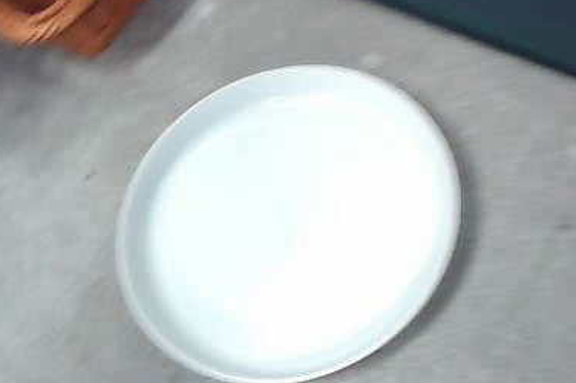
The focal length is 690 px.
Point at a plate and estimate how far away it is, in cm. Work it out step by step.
Location: (291, 212)
Endpoints: (118, 225), (457, 225)
Span in pixels = 457 - 118 = 339 px
True span ≈ 18.6 cm
Distance from the camera = focal length · true span / span in pixels = 690 · 18.6 / 339 = 37.9 cm
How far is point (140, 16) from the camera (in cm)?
48.0
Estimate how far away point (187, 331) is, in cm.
37.1
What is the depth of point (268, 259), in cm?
37.6
